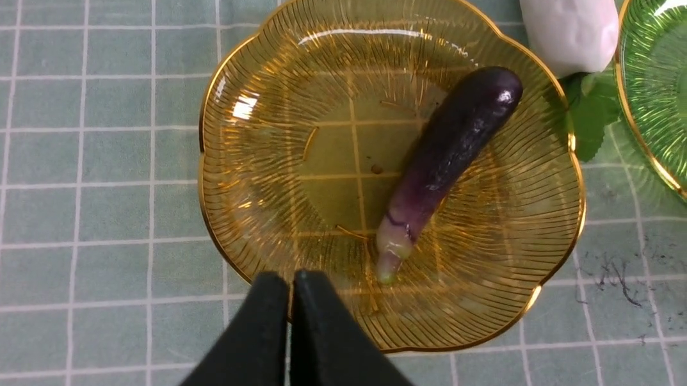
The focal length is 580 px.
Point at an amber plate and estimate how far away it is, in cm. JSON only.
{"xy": [326, 90], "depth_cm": 42.0}
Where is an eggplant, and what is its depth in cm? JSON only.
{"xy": [474, 111], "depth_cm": 37.8}
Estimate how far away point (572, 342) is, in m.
0.379
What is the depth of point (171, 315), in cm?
36.5
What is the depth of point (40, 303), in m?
0.362
